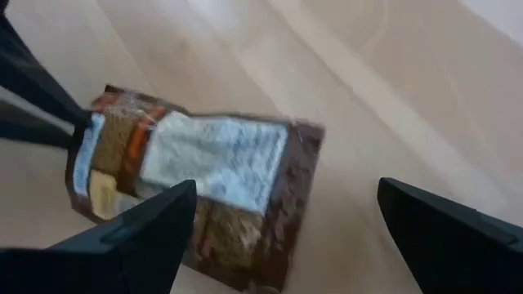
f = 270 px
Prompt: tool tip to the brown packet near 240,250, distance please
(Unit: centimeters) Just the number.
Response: 3.4

